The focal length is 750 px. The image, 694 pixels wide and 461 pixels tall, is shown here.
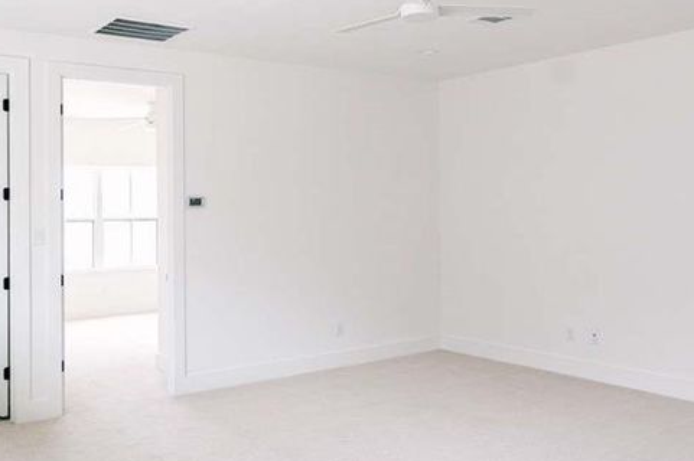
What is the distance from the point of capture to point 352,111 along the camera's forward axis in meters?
6.86

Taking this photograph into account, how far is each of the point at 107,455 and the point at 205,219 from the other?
6.86ft

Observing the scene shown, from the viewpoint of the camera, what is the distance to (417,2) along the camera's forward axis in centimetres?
361

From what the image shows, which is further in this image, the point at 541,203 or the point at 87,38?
the point at 541,203

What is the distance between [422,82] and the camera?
24.0 feet

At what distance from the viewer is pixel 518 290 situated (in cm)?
669

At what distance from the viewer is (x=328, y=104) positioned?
6706 millimetres

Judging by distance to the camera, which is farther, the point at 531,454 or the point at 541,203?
the point at 541,203

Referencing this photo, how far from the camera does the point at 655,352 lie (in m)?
5.58

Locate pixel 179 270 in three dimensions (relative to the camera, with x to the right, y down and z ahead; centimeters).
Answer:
(-128, 30, 595)

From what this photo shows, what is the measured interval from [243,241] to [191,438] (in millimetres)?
1893

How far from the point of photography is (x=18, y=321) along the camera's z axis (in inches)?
211

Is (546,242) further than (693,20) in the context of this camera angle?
Yes

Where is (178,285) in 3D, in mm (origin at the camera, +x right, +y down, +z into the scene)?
(-1287, 420, 5942)

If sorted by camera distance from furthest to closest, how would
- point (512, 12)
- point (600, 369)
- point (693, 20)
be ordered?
point (600, 369) → point (693, 20) → point (512, 12)

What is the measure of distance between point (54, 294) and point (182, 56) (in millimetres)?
2003

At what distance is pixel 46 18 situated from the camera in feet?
16.0

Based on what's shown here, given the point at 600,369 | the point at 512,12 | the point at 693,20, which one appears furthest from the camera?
the point at 600,369

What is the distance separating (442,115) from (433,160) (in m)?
0.45

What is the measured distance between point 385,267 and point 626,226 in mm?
2307

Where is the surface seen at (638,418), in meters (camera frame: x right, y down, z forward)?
(1.93, 1.24, 4.92)

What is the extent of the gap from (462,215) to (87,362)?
3.76 meters

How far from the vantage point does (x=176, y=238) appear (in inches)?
233
